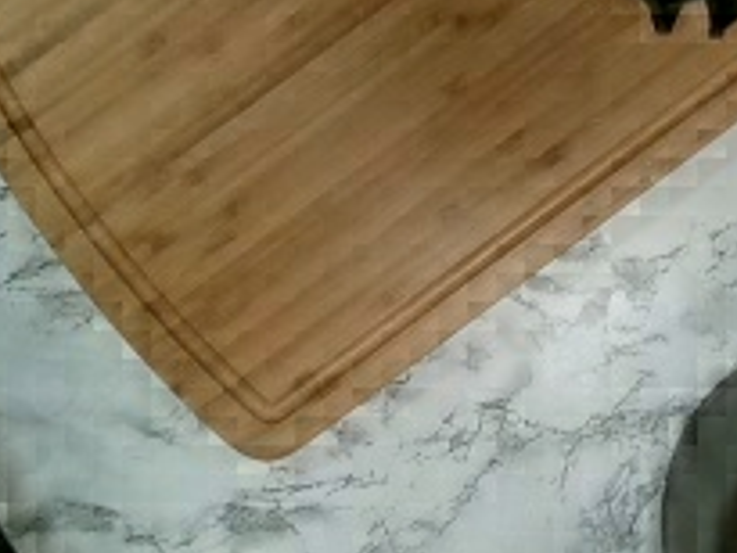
What is the distance between the camera and the spot at pixel (80, 364), in cm? Number only.
52.2
Where along the depth axis is the spot at pixel (228, 253), counting from the camera, in cm? Number only.
50.2
What's the camera depth reading for the spot at pixel (221, 59), in cm? Number only.
50.1
From this vantage point, how far off is the spot at pixel (375, 529), in cm? Number only.
50.9
I want to know how far the spot at pixel (109, 400) is from the camera. Use cm. Number only.
52.1
At what distance from the camera does the spot at pixel (5, 8) appear, in cm? Number only.
51.7
The spot at pixel (289, 23) is how far from the camera, in cm? Number only.
49.6
